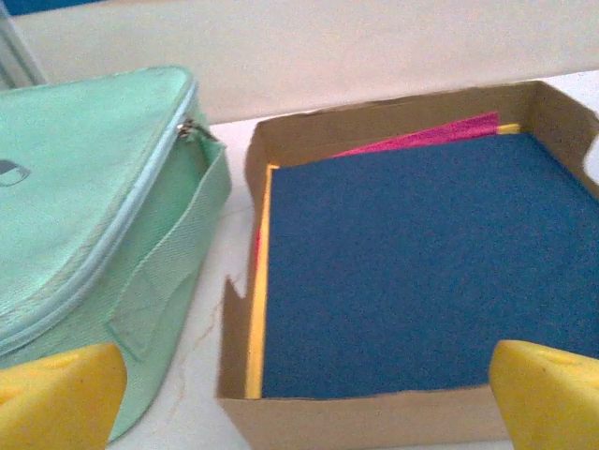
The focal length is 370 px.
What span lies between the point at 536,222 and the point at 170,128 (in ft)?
0.737

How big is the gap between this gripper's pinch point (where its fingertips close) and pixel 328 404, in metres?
0.038

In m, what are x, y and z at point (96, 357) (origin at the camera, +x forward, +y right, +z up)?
(0.084, -0.047, -0.031)

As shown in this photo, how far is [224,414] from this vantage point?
0.179 metres

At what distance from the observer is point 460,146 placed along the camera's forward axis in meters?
0.277

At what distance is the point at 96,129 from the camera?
9.32 inches

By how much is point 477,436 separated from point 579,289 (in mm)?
93

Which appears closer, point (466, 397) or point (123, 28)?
point (466, 397)

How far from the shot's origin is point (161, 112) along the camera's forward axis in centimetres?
23.5

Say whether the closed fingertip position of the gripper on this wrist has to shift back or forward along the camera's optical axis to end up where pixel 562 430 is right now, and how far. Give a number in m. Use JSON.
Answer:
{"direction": "back", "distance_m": 0.024}

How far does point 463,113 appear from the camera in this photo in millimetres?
276

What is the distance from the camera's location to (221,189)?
0.249 meters

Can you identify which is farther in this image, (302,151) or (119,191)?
(302,151)

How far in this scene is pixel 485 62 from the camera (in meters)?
0.410

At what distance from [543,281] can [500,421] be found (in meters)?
0.086

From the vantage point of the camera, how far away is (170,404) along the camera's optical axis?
186mm

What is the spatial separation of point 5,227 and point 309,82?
0.337 meters

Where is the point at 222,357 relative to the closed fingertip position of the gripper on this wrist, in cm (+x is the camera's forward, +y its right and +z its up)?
(4.6, -3.1, -1.6)

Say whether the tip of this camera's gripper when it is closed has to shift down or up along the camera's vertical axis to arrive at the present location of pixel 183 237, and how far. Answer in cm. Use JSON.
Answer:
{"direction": "up", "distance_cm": 2.8}

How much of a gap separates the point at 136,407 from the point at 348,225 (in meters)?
0.154

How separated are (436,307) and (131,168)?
0.172 m

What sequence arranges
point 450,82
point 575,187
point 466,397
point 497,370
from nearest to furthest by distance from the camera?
1. point 497,370
2. point 466,397
3. point 575,187
4. point 450,82

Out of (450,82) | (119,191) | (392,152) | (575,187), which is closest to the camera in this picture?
(119,191)

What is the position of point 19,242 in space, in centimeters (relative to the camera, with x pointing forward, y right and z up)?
(15.8, -12.2, -0.8)

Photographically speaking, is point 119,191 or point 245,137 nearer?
point 119,191

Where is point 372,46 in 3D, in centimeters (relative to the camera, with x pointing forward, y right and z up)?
(39.9, 7.9, 19.4)

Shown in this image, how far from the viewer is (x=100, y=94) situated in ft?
0.904
